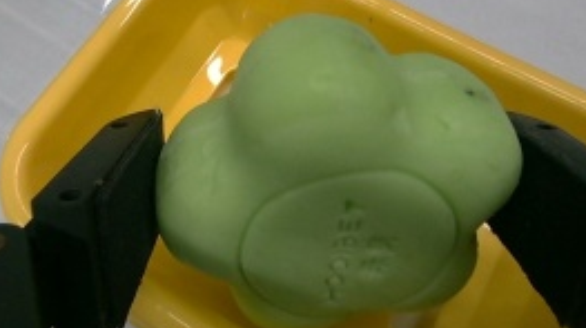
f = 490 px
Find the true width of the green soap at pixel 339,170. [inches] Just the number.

1.9

